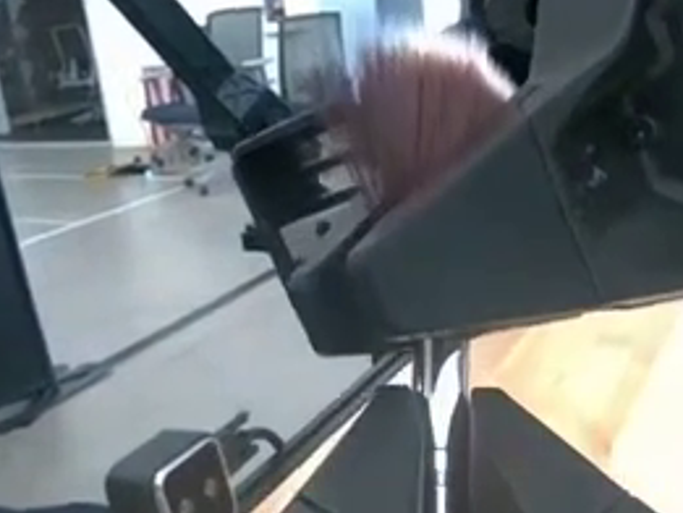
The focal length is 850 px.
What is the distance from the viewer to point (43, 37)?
212.57 inches

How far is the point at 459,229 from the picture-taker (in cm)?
11.3

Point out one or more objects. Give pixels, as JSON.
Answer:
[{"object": "slim handle", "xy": [430, 493]}]

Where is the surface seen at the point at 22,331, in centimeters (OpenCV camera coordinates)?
(-93.1, 21.9, 249.2)

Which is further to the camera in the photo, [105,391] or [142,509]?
[105,391]

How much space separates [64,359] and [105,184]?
2515 millimetres

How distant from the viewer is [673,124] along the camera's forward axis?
0.424 feet

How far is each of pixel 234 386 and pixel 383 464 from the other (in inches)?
96.44

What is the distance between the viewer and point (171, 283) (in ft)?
11.392

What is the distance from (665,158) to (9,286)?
252.5 cm

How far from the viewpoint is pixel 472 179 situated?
114mm

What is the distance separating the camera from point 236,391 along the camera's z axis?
2441 mm

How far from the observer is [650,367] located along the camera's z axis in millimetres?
518

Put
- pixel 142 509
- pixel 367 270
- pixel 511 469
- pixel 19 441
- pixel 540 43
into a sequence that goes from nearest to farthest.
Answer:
pixel 511 469
pixel 367 270
pixel 540 43
pixel 142 509
pixel 19 441

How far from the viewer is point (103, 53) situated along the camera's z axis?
17.757 ft

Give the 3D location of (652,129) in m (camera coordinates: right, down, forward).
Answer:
(0.048, -0.019, 0.131)

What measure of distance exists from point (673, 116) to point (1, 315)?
2.526m

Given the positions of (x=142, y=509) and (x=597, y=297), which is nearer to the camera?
(x=597, y=297)
